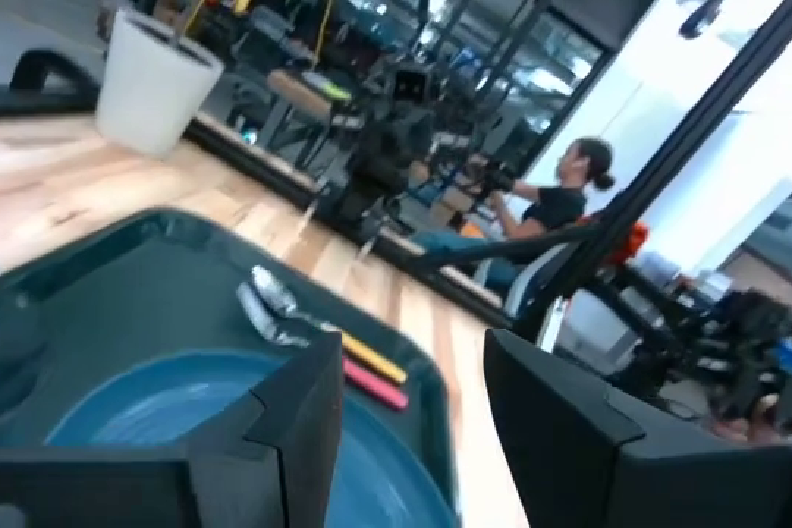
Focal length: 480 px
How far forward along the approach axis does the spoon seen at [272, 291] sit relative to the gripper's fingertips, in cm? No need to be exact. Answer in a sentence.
Ignoring sideways offset, the spoon seen at [272, 291] is ahead of the fingertips along the approach axis by 35 cm.
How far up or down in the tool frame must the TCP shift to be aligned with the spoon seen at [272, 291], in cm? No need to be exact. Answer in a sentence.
For the arm to point straight at the spoon seen at [272, 291], its up/down shift in gripper coordinates is 13 cm down.
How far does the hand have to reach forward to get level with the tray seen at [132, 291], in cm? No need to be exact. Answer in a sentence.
The along-axis distance from the fingertips to the tray seen at [132, 291] works out to 26 cm.
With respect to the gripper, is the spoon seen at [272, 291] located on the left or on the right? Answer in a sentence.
In the photo, the spoon seen at [272, 291] is found to the left of the gripper.
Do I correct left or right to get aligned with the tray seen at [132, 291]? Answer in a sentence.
The tray seen at [132, 291] is positioned to the gripper's left.
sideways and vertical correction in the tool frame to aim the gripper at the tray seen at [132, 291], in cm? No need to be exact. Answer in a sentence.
Aligning the claw with the tray seen at [132, 291] in the gripper frame takes 21 cm left and 9 cm down.
